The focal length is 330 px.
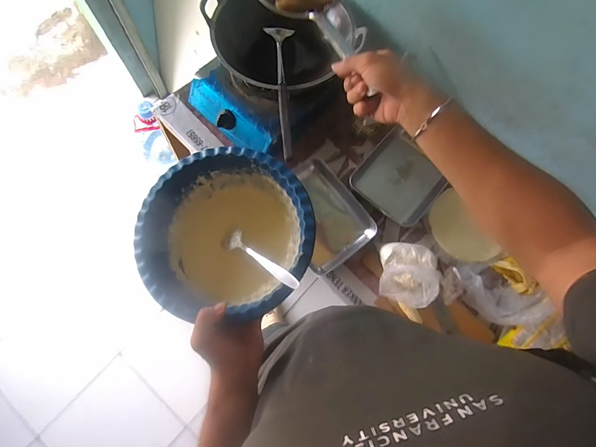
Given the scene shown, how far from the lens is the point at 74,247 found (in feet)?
6.095

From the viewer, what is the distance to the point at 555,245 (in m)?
0.340

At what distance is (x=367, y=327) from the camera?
1.229ft

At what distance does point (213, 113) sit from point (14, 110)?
6.061 feet

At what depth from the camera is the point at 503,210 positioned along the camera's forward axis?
0.374m

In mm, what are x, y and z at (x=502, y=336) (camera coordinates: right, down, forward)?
(474, 262, 772)

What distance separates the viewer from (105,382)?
1.401 m

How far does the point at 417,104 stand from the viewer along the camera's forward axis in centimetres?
38.7

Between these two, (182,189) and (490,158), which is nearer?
(490,158)

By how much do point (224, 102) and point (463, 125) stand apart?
653 mm

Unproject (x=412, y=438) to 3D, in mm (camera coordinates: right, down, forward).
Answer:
(67, 126, 195)

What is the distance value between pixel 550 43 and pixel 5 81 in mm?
2494

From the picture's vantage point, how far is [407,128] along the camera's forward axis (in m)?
0.421

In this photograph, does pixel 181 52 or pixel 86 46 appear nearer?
pixel 181 52

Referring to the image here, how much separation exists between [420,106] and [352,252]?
1.609 ft

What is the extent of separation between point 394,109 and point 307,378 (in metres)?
0.326

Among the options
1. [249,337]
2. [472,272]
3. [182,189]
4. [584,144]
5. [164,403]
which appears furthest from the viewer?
[164,403]

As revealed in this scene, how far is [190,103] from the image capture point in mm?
919

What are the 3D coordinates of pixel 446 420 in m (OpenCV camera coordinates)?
(0.089, 0.118, 0.200)

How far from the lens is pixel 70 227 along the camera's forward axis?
6.650 ft

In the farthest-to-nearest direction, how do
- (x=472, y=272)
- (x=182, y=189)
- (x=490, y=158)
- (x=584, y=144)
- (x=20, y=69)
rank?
(x=20, y=69)
(x=472, y=272)
(x=584, y=144)
(x=182, y=189)
(x=490, y=158)

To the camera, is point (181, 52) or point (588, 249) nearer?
point (588, 249)

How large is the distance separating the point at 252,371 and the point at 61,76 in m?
2.317
